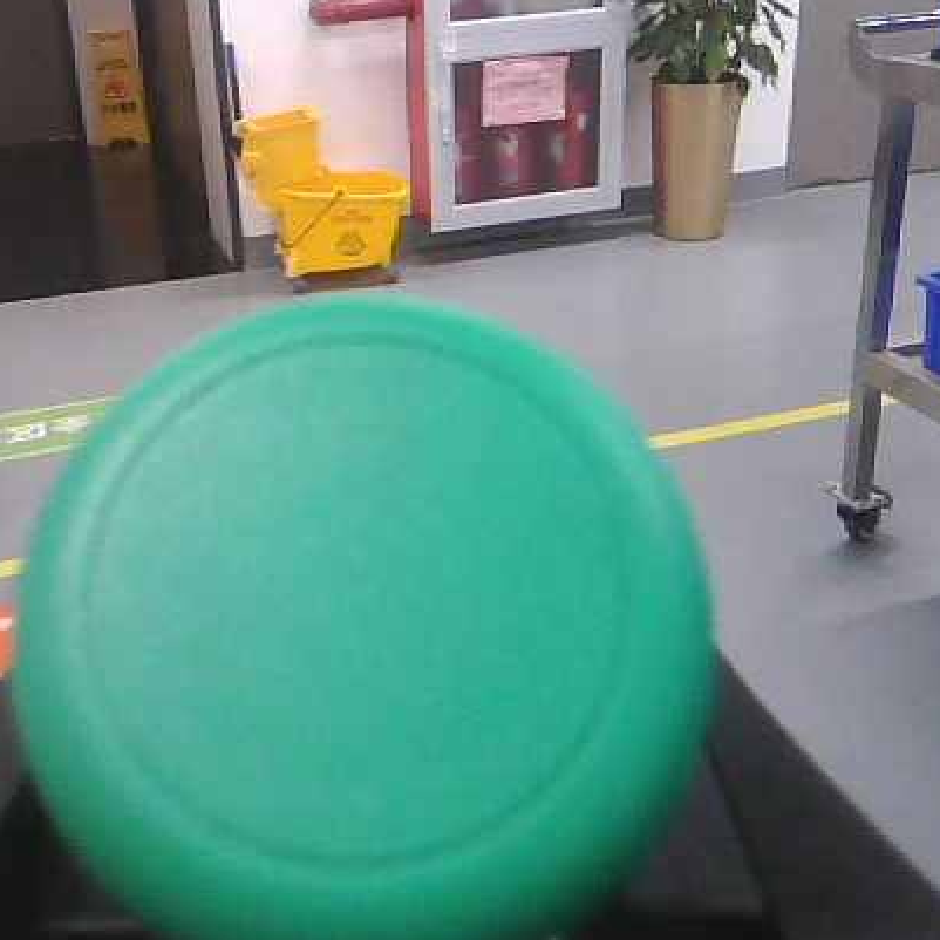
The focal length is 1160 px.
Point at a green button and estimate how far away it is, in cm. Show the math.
Position in the image: (362, 629)
Edges: (17, 630), (711, 630)
Span in the image = 711 − 17 = 694 px
Physical span ≈ 4.3 cm
Depth = focal length × physical span ÷ span in the image = 1160 × 4.3 ÷ 694 = 7.2 cm
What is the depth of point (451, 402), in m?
0.079
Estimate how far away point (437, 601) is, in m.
0.071
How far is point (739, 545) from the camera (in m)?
2.195
